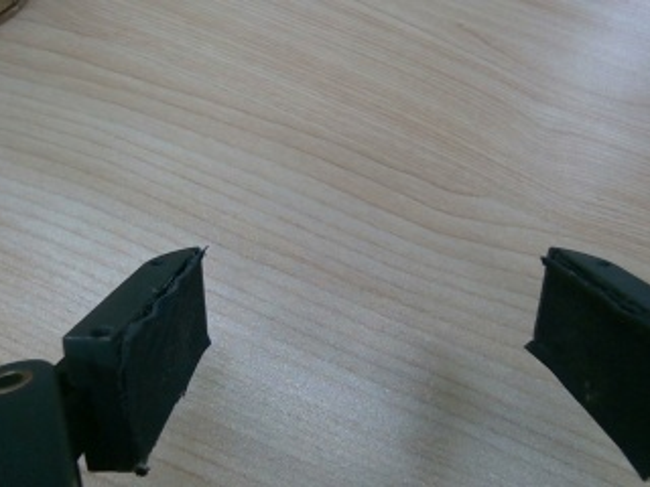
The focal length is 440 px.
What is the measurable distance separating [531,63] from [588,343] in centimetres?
16.3

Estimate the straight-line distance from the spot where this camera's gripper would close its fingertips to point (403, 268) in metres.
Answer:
0.029

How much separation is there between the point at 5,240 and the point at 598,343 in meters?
0.150

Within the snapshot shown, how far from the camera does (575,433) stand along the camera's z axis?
0.387 ft

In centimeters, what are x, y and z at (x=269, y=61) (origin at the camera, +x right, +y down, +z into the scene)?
(-2.2, -7.3, 17.8)

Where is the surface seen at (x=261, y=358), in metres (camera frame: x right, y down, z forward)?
(-0.017, 0.031, 0.119)

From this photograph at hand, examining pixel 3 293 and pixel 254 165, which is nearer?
pixel 3 293

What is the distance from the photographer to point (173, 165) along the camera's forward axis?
0.148 metres

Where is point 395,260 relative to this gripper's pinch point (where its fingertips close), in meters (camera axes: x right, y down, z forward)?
(0.011, -0.001, 0.026)

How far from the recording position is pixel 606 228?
6.08 inches

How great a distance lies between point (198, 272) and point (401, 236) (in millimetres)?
74

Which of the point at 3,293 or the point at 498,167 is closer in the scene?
the point at 3,293

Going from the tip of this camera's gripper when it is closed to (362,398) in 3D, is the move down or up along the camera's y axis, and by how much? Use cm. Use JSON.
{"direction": "down", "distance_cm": 3.5}

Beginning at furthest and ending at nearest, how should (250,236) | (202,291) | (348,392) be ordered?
(250,236)
(348,392)
(202,291)

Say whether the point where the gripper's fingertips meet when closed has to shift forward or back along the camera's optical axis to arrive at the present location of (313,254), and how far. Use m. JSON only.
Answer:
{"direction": "forward", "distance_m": 0.024}

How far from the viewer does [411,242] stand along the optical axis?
5.62 inches

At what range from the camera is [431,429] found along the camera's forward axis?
0.376ft

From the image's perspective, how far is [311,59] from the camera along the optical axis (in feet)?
0.594

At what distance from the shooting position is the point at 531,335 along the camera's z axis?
0.131m

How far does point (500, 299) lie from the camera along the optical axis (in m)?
0.136

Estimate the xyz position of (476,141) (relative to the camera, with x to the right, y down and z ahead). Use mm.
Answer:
(58, -40, 169)

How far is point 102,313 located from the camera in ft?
0.224

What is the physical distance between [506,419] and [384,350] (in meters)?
0.037

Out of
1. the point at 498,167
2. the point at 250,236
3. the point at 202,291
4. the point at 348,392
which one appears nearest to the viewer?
the point at 202,291

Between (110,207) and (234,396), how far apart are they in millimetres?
70

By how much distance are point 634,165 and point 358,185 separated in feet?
0.372

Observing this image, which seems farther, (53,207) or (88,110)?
(88,110)
